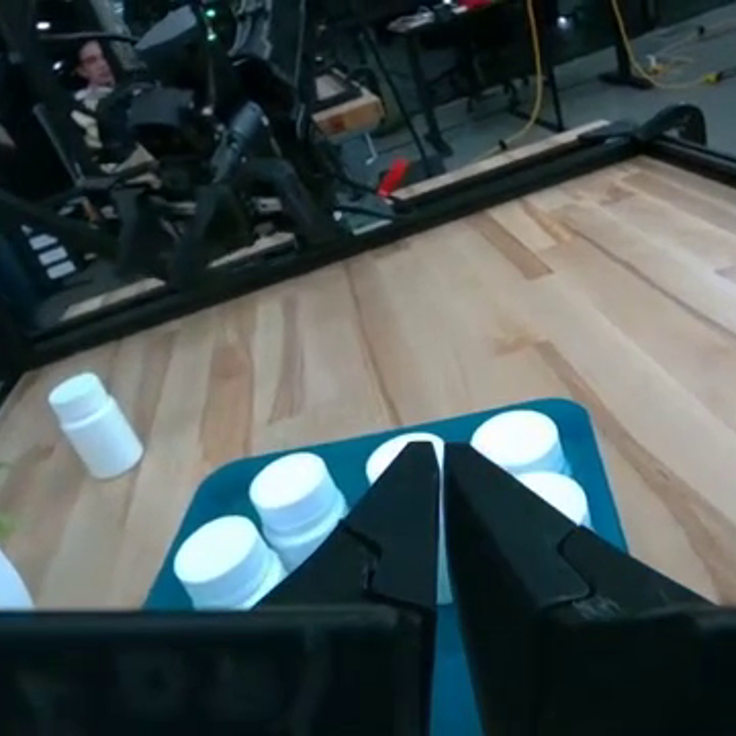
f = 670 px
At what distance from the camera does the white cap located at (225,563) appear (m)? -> 0.260 meters
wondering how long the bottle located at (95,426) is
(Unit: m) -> 0.074 meters
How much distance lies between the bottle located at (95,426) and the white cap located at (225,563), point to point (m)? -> 0.250 meters
